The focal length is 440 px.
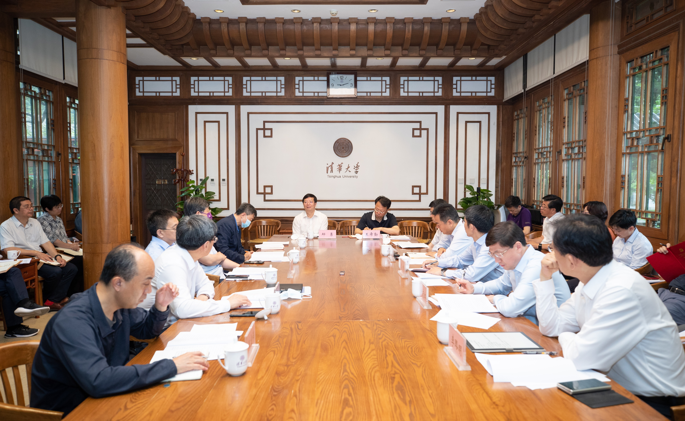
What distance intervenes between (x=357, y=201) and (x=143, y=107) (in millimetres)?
3998

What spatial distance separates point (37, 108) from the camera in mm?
5684

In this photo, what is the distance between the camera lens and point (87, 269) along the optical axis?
14.5 ft

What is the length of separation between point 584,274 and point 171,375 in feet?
5.23

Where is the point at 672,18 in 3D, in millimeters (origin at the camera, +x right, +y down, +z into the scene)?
(2796, -1624, 3725)

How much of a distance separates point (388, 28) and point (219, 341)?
5.02 m

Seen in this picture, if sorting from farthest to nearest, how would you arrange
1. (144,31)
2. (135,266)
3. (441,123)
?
(441,123), (144,31), (135,266)

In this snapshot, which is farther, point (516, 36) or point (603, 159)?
point (516, 36)

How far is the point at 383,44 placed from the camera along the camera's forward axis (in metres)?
6.08

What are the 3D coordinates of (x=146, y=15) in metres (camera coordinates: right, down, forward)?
(-2.17, -2.15, 4.86)

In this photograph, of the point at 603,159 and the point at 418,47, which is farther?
the point at 418,47

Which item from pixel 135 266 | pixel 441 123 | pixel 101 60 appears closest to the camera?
pixel 135 266

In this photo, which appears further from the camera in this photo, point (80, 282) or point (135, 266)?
point (80, 282)

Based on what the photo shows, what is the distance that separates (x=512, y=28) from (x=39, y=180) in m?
6.25

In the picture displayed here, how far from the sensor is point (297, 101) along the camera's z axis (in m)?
7.49

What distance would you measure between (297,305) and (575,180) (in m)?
4.42

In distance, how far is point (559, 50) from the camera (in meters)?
5.61

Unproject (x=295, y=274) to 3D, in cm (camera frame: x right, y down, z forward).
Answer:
(-35, 48, 330)

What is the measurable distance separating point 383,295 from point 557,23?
4224 mm

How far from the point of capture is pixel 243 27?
226 inches

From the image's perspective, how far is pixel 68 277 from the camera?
4.94 m

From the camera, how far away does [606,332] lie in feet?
5.00

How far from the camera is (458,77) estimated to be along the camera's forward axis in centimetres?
744
